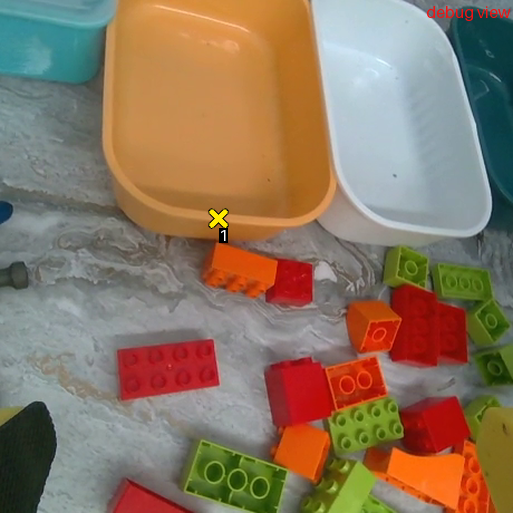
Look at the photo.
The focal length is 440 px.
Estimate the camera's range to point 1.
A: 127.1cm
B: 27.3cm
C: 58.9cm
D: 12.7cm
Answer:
B
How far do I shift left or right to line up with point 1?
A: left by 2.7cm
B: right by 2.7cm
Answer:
A
